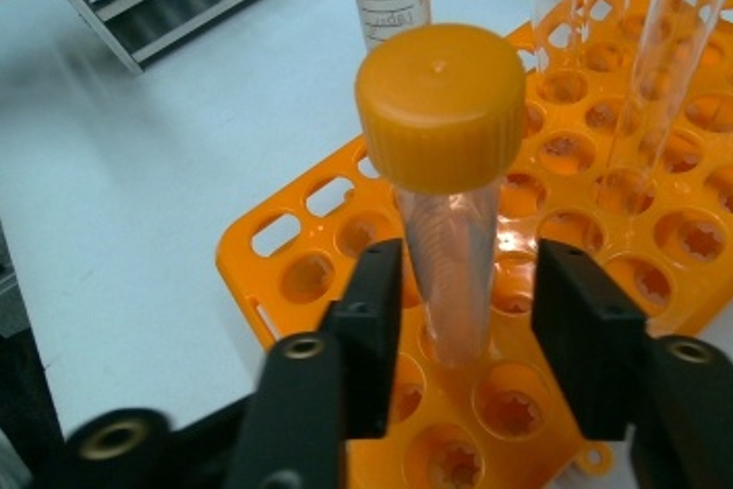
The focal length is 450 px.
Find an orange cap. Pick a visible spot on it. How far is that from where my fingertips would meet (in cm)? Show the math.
Where the fingertips would meet: pixel (459, 266), depth ≈ 11.2 cm
Orange cap: pixel (442, 77), depth ≈ 4.6 cm
Forward = object depth − fingertip depth = 4.6 − 11.2 = -6.6 cm
Right of the fingertips ≈ -0.7 cm
Down from the fingertips ≈ -2.3 cm
Distance = √(forward² + right² + down²) = √((-6.6)² + (-0.7)² + (-2.3)²) = 7.0 cm
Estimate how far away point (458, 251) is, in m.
0.066
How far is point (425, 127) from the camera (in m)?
0.045
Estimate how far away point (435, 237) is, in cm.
6.4
